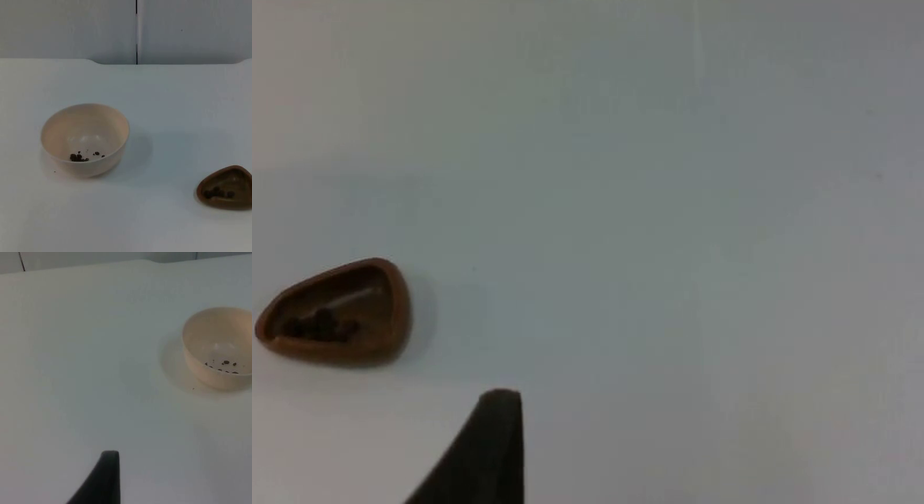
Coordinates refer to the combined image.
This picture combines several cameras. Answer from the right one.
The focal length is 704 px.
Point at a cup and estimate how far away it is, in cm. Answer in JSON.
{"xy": [336, 310], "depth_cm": 46.0}
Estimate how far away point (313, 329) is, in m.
0.448
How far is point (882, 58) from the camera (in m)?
0.630
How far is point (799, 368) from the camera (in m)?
0.432
